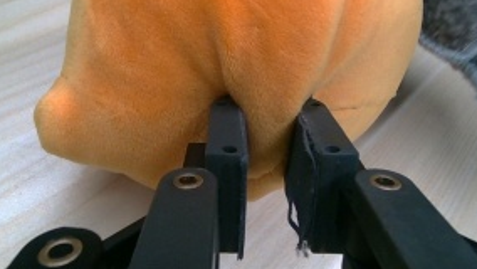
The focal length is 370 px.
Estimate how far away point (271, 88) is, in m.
0.09
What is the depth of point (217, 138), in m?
0.08
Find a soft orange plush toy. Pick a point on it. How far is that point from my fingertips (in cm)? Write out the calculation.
Where the fingertips would meet: pixel (266, 128), depth ≈ 11.2 cm
Soft orange plush toy: pixel (244, 2), depth ≈ 8.3 cm
Forward = object depth − fingertip depth = 8.3 − 11.2 = -2.9 cm
Right of the fingertips ≈ -0.8 cm
Down from the fingertips ≈ -3.0 cm
Distance = √(forward² + right² + down²) = √((-2.9)² + (-0.8)² + (-3.0)²) = 4.2 cm
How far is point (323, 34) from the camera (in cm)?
9.5
